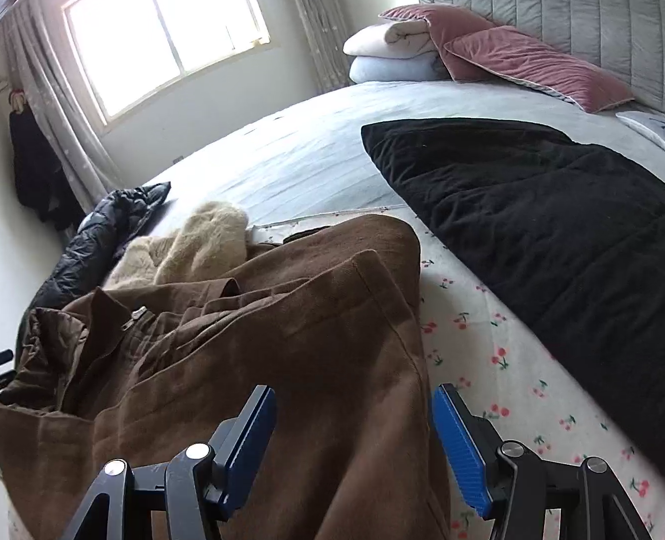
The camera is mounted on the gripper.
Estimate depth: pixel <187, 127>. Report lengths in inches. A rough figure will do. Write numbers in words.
eighty-four inches
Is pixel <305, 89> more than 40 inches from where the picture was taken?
yep
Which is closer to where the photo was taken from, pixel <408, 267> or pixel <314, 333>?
pixel <314, 333>
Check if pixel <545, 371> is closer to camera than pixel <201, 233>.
yep
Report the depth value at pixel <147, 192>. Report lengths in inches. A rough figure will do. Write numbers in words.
thirty-one inches
